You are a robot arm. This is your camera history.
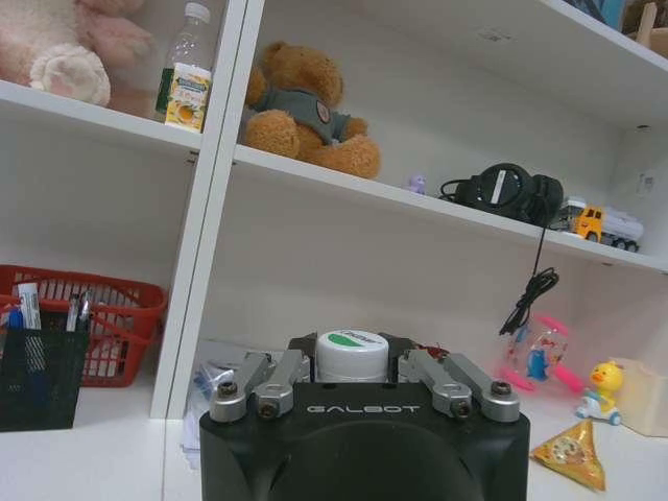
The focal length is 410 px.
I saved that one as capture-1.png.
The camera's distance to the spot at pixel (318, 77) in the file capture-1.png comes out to 633 mm.
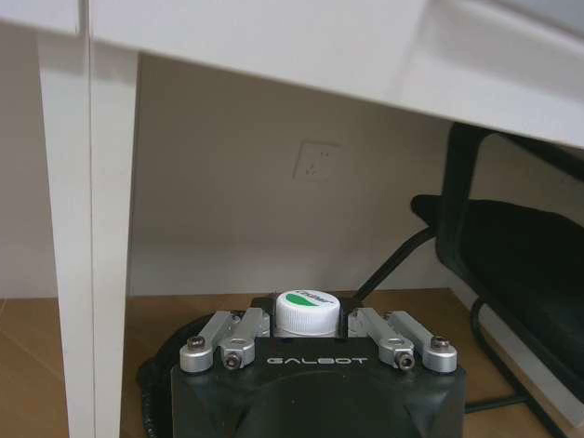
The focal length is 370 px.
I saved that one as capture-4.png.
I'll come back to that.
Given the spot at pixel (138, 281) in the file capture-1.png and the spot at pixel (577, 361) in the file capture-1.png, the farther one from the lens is the spot at pixel (577, 361) in the file capture-1.png.
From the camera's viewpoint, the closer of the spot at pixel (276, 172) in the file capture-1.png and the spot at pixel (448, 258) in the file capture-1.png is the spot at pixel (276, 172) in the file capture-1.png.
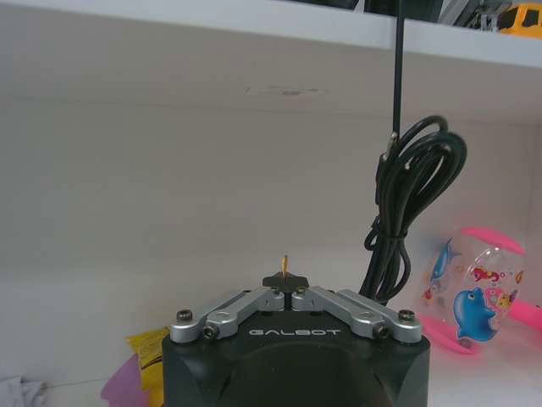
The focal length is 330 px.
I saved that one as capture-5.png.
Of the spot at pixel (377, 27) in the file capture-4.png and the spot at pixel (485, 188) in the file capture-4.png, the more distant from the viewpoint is the spot at pixel (485, 188) in the file capture-4.png.
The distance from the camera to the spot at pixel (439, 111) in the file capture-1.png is 843 mm.
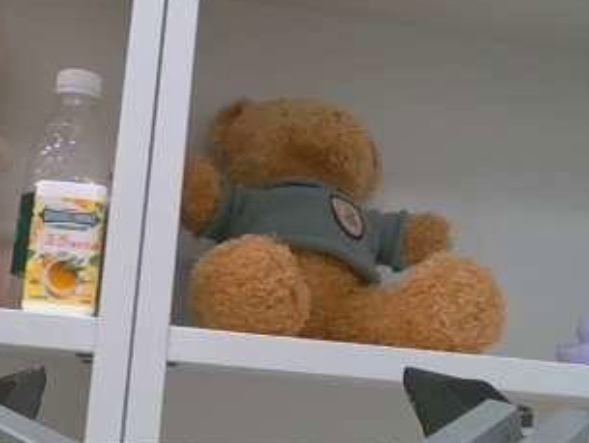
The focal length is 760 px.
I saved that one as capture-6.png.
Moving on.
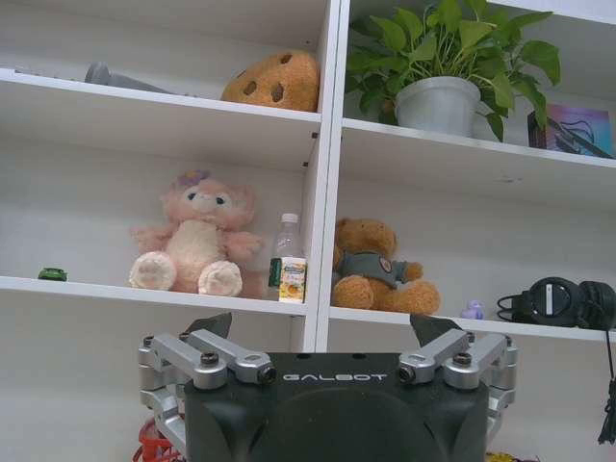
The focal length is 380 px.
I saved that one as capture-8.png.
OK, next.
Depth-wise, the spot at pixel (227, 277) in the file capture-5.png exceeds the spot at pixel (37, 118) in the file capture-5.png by 80 mm.
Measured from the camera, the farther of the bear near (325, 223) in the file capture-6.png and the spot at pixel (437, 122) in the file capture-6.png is the spot at pixel (437, 122) in the file capture-6.png.
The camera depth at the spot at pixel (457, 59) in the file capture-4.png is 185 mm.
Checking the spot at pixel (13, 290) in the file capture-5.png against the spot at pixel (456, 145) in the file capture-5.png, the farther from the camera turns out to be the spot at pixel (13, 290) in the file capture-5.png.
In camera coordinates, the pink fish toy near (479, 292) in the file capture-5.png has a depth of 426 mm.
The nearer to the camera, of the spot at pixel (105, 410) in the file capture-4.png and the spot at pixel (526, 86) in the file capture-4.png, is the spot at pixel (526, 86) in the file capture-4.png.
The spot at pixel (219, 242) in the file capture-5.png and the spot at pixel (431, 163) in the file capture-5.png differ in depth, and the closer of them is the spot at pixel (431, 163) in the file capture-5.png.
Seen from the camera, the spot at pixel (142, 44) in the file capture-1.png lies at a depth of 540 mm.
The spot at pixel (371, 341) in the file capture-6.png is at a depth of 504 mm.
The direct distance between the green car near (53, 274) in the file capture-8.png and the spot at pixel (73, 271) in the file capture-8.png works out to 207 mm.
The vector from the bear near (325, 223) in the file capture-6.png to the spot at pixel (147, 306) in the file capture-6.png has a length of 188 mm.
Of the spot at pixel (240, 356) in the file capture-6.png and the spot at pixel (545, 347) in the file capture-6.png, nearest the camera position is the spot at pixel (240, 356) in the file capture-6.png.
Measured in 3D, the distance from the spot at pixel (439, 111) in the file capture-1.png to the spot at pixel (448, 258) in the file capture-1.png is 312 mm.
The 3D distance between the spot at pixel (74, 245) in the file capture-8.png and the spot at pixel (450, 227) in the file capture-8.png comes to 876 mm.
